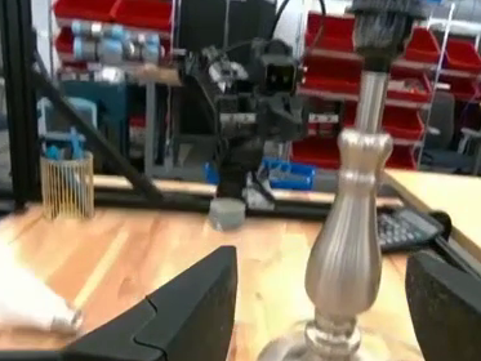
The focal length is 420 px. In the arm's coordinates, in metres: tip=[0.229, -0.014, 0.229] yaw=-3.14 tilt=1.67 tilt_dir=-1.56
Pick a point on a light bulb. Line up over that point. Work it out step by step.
Light bulb: at (25, 306)
Spot straight below the gripper: below the image
Error right in the image ≈ -0.258 m
Error up in the image ≈ 0.270 m
Image right, in the arm's axes = (cos(yaw), sin(yaw)) = (cos(-3.14), sin(-3.14)) = (-1.000, -0.002)
Image up, in the arm's axes = (-sin(yaw), cos(yaw)) = (0.002, -1.000)
Move = error right × image right + error up × image up = -0.258 × (-1.000, -0.002) + 0.270 × (0.002, -1.000) = (0.259, -0.269) m
Target = tip + move = (0.229, -0.014) + (0.259, -0.269) = (0.488, -0.283) m
Distance to move = √(0.259² + (-0.269)²) = 0.373 m
Lined up to begin with (within 0.02 m)? 0.373 ≥ 0.02, so no
